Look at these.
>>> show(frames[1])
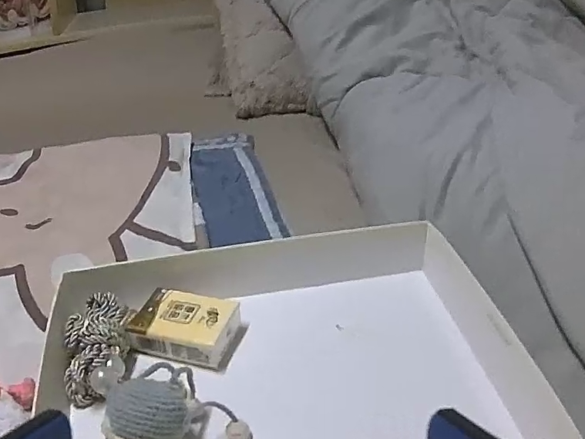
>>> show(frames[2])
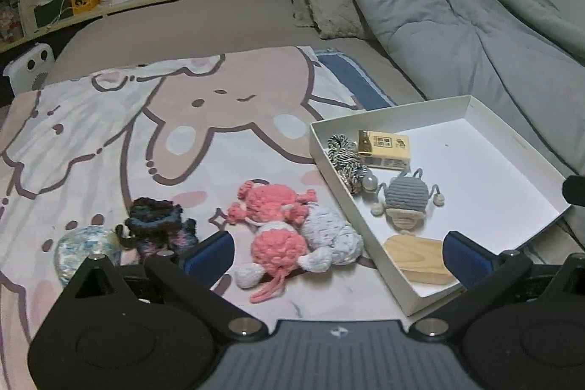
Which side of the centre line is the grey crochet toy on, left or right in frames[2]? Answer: Right
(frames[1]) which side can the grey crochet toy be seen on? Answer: Left
